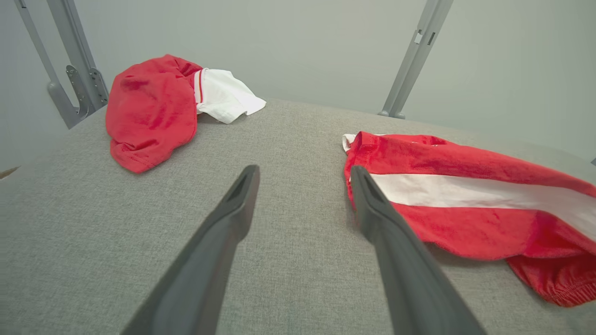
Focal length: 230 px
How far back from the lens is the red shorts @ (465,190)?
225 mm.
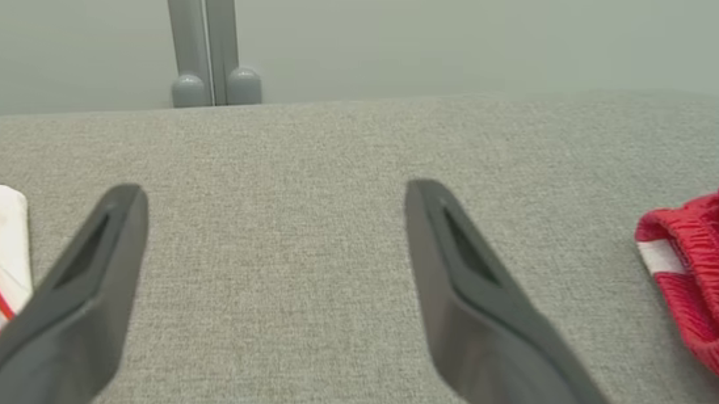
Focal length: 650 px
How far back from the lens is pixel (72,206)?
303 mm.
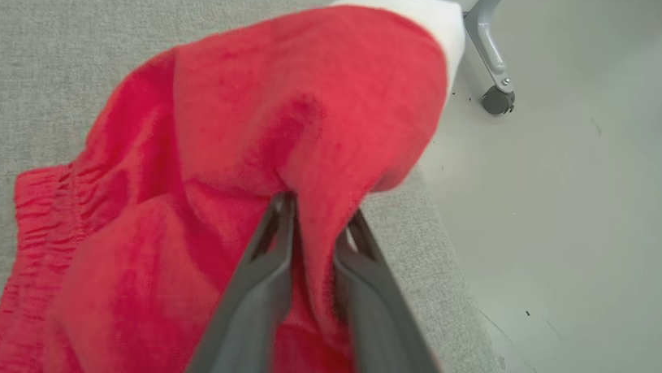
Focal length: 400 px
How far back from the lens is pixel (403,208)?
200 mm.
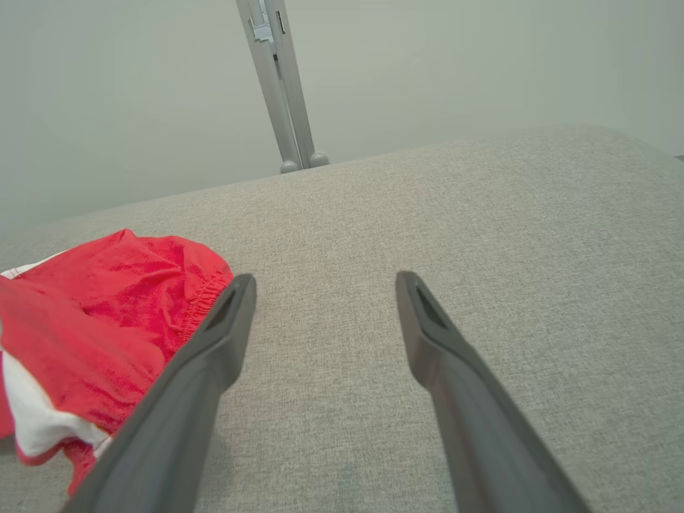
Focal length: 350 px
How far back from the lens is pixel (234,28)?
547 mm.
